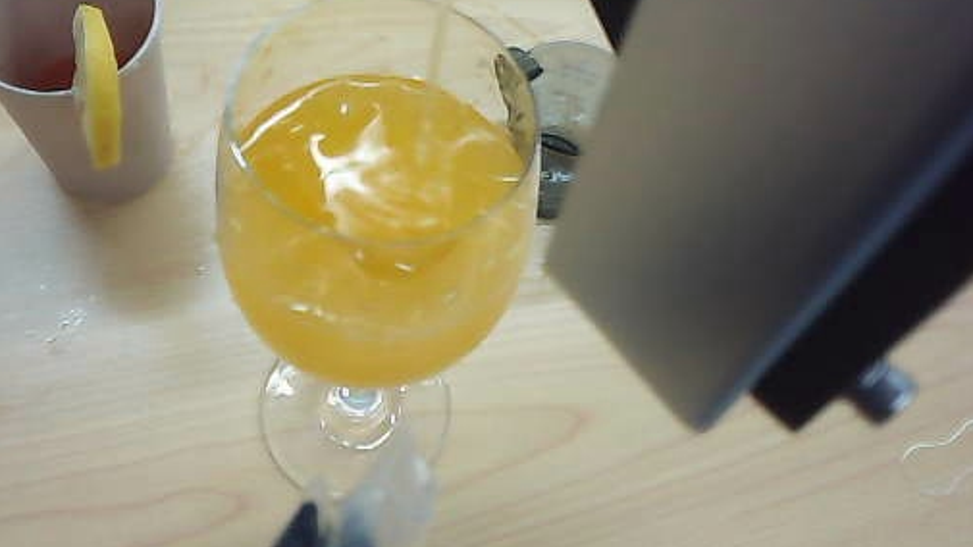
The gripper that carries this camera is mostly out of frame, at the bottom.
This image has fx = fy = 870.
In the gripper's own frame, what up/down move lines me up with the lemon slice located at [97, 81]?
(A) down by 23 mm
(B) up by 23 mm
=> (A)
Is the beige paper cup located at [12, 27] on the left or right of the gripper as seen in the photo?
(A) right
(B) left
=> (B)
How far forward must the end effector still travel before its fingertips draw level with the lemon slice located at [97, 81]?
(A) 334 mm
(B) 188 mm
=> (B)
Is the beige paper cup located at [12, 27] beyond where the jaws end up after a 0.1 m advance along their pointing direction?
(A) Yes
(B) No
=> (A)
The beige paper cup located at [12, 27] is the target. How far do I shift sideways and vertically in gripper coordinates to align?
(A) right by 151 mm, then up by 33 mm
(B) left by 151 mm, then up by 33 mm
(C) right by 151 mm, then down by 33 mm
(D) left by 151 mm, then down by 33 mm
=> (D)
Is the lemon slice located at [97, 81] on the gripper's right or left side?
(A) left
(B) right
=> (A)
